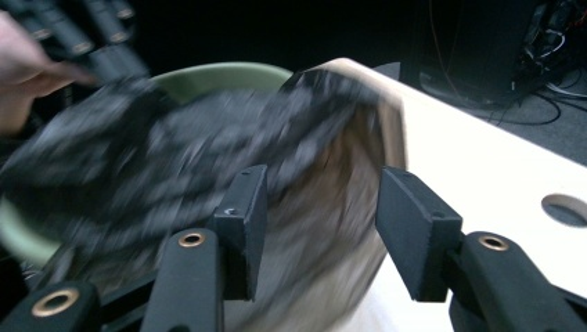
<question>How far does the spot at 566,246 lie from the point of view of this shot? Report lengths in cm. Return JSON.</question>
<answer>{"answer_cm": 31.1}</answer>
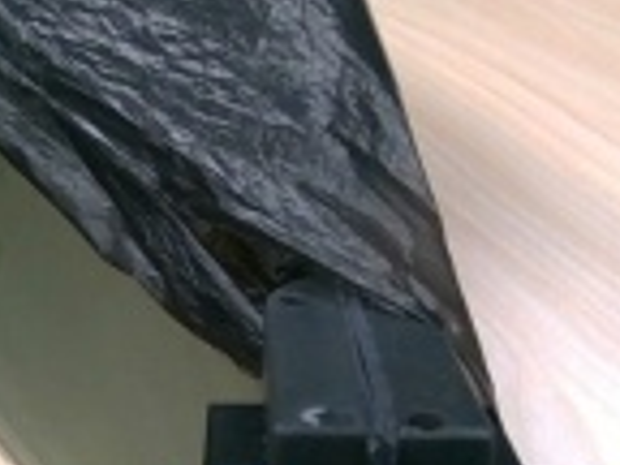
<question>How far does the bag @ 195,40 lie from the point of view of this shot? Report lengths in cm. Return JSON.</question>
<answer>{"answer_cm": 13.2}</answer>
